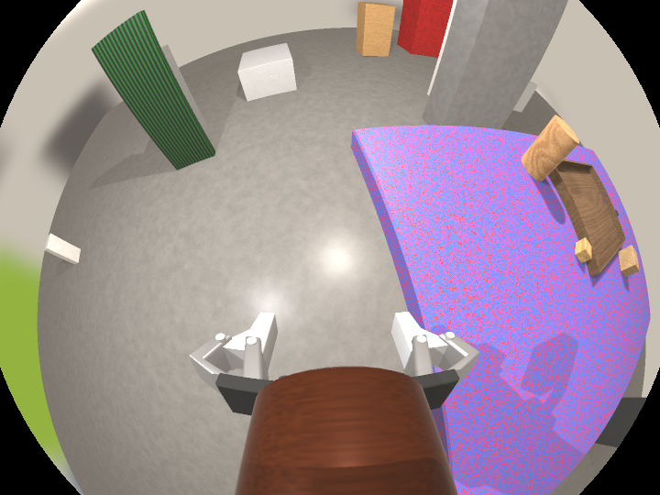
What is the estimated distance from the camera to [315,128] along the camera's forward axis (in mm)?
1377

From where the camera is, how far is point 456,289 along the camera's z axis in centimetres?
14.1

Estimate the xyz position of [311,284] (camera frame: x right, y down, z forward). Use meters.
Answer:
(-0.087, 0.173, 1.004)

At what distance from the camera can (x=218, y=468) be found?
632 mm

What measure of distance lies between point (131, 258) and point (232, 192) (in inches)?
35.14

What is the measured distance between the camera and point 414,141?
19.3 centimetres

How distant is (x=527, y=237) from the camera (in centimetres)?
15.4

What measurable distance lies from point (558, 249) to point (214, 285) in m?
1.227

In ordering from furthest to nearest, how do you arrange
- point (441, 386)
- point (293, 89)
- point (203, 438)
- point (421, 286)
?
point (293, 89), point (203, 438), point (421, 286), point (441, 386)

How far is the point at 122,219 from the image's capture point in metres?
1.186

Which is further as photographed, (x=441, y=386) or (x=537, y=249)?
(x=537, y=249)

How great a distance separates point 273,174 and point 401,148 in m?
1.175

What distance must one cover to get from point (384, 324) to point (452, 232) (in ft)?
2.847

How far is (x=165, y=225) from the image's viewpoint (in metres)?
1.142

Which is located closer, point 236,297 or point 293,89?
point 236,297

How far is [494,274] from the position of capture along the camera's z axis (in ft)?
0.471

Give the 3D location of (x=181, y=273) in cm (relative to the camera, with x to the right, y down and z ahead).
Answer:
(-83.4, 14.7, 103.0)

